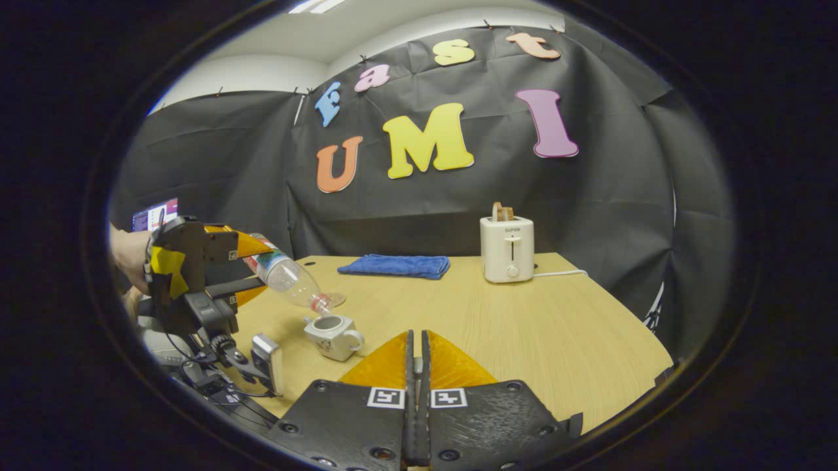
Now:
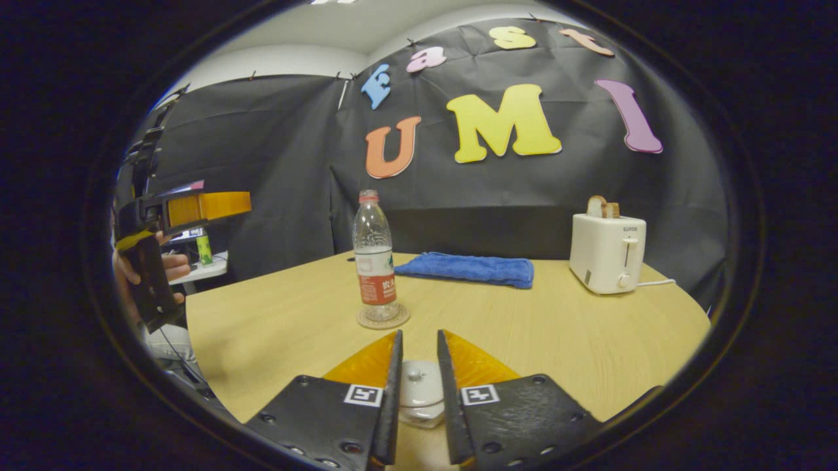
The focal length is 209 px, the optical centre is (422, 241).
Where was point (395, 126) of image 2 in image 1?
[341, 145]
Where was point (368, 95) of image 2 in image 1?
[320, 113]
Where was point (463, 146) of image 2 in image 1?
[394, 163]
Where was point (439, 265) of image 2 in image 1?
[373, 264]
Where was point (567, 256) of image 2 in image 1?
[479, 253]
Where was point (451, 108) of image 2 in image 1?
[386, 129]
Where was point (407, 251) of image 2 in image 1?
[352, 254]
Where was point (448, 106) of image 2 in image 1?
[383, 127]
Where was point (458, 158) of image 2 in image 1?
[390, 174]
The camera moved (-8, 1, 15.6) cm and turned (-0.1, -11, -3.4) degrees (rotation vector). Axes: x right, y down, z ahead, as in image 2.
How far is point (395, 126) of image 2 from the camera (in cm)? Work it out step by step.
Same point in image 1: (341, 145)
Lens distortion: too large to triangulate
Depth by eye ≈ 80.3 cm
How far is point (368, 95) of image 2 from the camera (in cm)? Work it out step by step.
Same point in image 1: (320, 113)
Lens distortion: too large to triangulate
Depth by eye ≈ 89.8 cm
